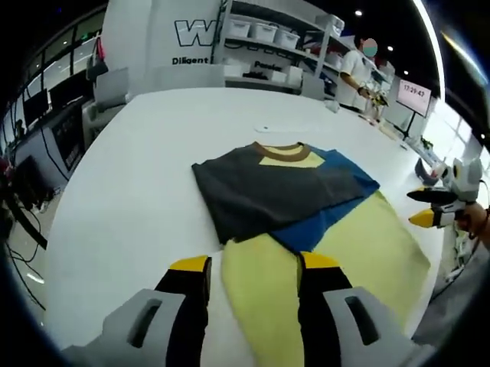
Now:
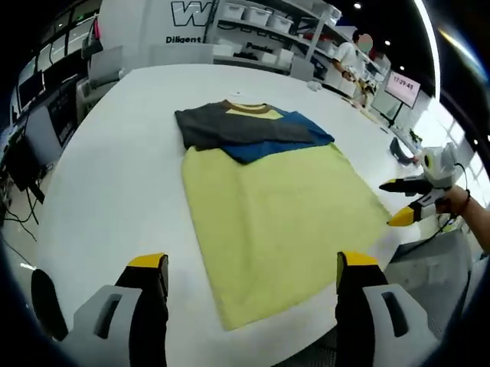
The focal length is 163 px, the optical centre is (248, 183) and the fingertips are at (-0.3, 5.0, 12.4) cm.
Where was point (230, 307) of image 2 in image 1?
out of view
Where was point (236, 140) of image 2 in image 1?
[288, 218]
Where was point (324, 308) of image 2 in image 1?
out of view
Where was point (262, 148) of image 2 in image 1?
[319, 224]
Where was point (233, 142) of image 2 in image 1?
[284, 223]
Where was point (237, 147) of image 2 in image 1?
[290, 229]
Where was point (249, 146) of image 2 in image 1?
[303, 224]
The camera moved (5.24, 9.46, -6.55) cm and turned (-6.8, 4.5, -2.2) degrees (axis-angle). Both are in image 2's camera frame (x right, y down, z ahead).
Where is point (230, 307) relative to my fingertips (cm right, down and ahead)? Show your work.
In image 1: out of view, so can't triangulate
Depth ≈ 12.0 cm
Right of the camera ≈ -1.7 cm
Down from the camera ≈ 11.7 cm
Offset = (right, down, depth) - fingertips = (-1.7, 11.7, 12.0) - (-0.3, 5.0, 12.4) = (-1.4, 6.7, -0.4) cm
Is that point where the fingertips would close? no
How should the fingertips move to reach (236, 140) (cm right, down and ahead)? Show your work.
In image 1: (288, 218)
Lens distortion: small
Without the rotation = (288, 218) rotated by (6.8, -4.5, 2.2) degrees = (273, 199)
Disparity in y = 199 - 140 = 59 px
Pixels from centre = 199 - 183 = 16 px
Depth = (focal length × move down - pixels from centre × move ahead) / disparity = (163 × 9.46 - 16 × (-6.55)) / 59 = (1541.98 - (-104.8)) / 59 = 1646.78 / 59 = 27.9 cm
Right of the camera ≈ -2.0 cm
Down from the camera ≈ -7.6 cm
Offset = (right, down, depth) - fingertips = (-2.0, -7.6, 27.9) - (-0.3, 5.0, 12.4) = (-1.7, -12.6, 15.5) cm
Is that point where the fingertips would close? no
